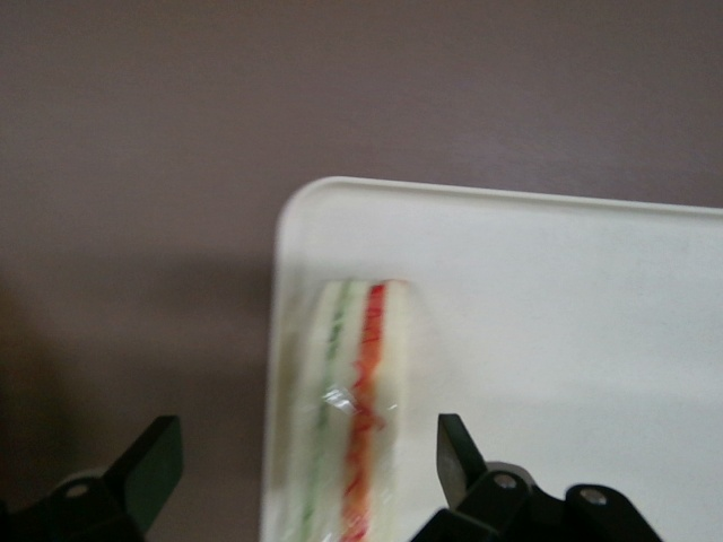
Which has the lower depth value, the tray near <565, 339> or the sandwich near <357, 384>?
The sandwich is the nearer one.

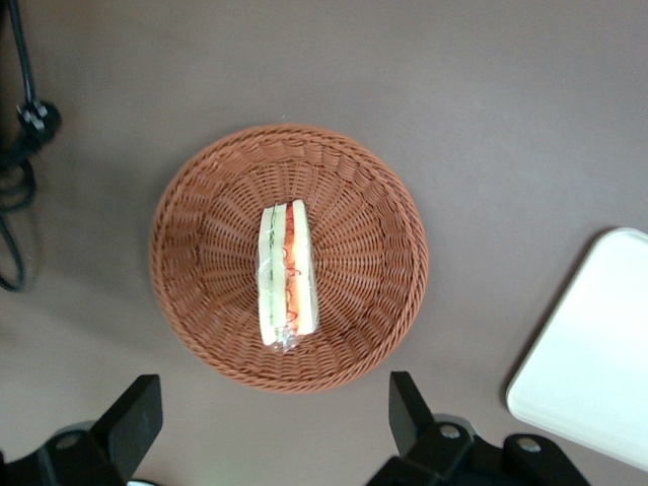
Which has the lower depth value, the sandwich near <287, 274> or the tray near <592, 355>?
The sandwich is the nearer one.

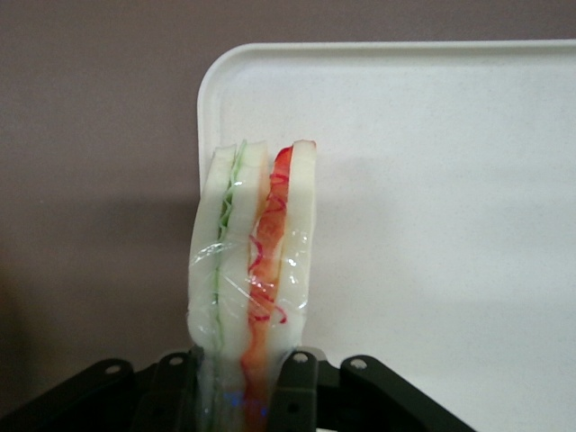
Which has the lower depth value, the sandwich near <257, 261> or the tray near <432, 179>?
The sandwich is the nearer one.

